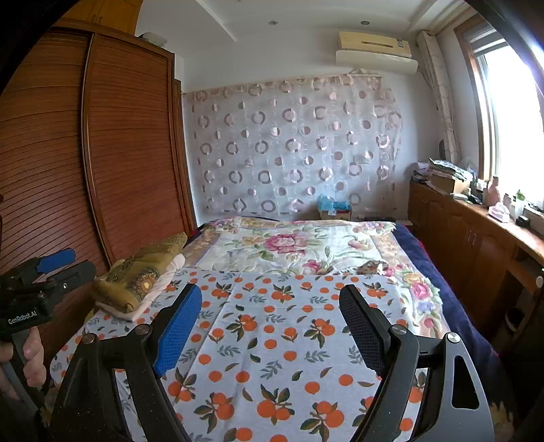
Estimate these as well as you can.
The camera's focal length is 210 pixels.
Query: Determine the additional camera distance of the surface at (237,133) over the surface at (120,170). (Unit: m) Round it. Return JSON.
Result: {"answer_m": 1.2}
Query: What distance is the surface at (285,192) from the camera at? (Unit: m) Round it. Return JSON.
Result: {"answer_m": 2.1}
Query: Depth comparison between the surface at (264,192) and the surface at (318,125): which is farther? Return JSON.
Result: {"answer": "surface at (264,192)"}
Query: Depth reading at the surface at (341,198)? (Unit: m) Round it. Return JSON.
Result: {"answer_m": 2.1}
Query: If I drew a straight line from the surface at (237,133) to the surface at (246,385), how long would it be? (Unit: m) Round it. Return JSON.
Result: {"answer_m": 2.1}
